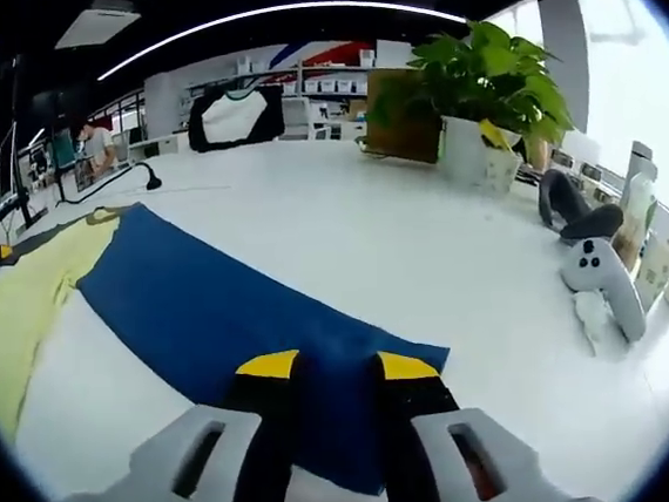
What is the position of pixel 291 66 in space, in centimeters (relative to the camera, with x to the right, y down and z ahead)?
(-90.2, -379.8, 400.8)

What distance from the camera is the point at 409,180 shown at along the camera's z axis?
0.423 metres

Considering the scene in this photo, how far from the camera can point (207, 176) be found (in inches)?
17.93

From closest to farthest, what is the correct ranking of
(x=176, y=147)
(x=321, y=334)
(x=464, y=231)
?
1. (x=321, y=334)
2. (x=464, y=231)
3. (x=176, y=147)

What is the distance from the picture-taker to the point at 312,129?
2.261 metres

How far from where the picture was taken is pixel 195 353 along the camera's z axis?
11.9 centimetres

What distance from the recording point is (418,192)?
1.186 feet

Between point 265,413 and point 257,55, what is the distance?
592.5 centimetres

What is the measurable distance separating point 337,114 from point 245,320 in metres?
3.240

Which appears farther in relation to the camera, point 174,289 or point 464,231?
point 464,231

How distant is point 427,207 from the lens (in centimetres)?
31.3

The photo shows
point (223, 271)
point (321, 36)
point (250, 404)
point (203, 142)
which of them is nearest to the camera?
point (250, 404)

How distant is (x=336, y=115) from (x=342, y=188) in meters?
2.930

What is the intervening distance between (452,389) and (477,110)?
1.516 feet

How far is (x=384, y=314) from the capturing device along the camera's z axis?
15.4 centimetres

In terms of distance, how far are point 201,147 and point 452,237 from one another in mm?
1053

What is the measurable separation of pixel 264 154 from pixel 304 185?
13.64 inches

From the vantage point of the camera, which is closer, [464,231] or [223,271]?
[223,271]

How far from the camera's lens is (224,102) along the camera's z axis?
0.911 metres

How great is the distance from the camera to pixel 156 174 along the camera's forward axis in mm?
537

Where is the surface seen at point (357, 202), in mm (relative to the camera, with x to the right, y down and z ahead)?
(30, -64, 318)

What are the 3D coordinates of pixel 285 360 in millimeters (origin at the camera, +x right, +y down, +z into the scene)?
(-22, 49, 101)

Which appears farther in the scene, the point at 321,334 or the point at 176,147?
the point at 176,147
